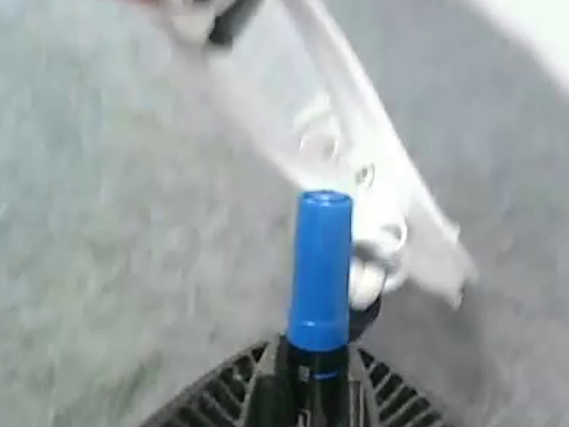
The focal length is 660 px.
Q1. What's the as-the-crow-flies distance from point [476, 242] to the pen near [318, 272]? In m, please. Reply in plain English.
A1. The pen near [318, 272] lies at a distance from point [476, 242] of about 0.281 m.

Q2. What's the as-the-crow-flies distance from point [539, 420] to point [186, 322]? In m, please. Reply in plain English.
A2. Point [186, 322] lies at a distance from point [539, 420] of about 0.181 m.

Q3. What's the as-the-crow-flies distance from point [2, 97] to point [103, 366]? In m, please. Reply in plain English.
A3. Point [103, 366] lies at a distance from point [2, 97] of about 0.182 m.

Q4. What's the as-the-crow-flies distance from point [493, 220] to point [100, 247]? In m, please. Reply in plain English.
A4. Point [100, 247] lies at a distance from point [493, 220] of about 0.225 m.

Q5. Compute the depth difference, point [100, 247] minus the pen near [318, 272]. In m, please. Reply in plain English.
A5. Subtracting the depth of the pen near [318, 272] from that of point [100, 247] gives 0.223 m.

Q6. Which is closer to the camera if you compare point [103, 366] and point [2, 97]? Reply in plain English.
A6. Out of point [103, 366] and point [2, 97], closest to the camera is point [103, 366].

